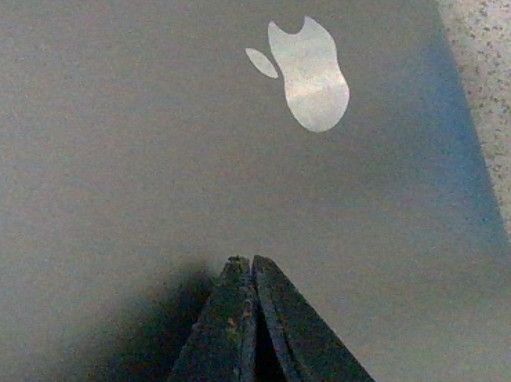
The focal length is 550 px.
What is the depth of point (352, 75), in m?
0.142
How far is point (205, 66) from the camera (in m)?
0.113
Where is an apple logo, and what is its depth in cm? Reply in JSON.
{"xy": [319, 65], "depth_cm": 13.4}
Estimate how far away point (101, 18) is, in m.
0.102
